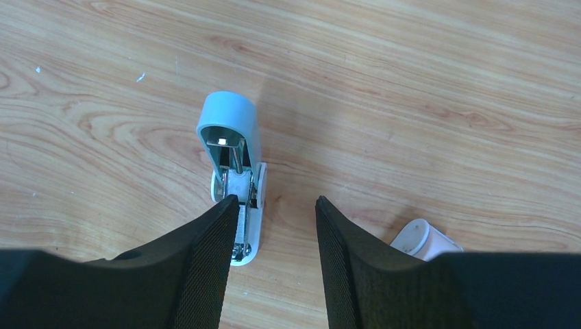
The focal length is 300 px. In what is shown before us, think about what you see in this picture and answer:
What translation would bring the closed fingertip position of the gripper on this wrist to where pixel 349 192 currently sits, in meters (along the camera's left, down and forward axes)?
(-0.044, -0.001, 0.032)

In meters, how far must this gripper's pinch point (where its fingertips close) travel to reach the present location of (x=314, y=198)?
0.040

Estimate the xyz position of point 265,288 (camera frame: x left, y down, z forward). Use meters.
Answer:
(0.014, 0.082, 0.190)

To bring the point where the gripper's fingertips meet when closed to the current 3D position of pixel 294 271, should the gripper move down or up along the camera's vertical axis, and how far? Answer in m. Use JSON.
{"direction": "down", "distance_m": 0.050}

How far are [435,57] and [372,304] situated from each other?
0.163 metres

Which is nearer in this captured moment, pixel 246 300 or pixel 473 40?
pixel 473 40

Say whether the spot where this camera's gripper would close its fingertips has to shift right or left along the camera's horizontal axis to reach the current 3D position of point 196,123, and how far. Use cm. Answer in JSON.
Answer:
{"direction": "left", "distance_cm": 5.0}

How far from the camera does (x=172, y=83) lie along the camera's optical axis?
7.02 inches

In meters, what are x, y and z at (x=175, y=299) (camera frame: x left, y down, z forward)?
(0.026, 0.032, 0.069)

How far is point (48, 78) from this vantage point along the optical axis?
0.180m

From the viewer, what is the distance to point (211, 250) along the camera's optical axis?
9.9 centimetres

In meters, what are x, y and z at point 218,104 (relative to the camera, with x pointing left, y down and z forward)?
(0.026, -0.022, 0.112)

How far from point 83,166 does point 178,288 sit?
158 millimetres

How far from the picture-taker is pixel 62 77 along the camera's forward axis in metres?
0.180

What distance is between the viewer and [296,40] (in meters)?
0.173

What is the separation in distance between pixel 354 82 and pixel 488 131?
3.38 inches

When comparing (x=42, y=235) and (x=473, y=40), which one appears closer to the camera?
(x=473, y=40)

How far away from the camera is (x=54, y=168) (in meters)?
0.186

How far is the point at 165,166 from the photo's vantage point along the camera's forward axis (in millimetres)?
184

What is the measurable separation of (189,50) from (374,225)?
0.509 ft

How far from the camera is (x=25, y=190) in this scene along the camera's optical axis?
18.9 centimetres

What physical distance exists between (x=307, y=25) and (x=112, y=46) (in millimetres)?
119

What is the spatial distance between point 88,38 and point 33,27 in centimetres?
3.4

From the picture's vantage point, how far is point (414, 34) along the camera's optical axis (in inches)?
6.71
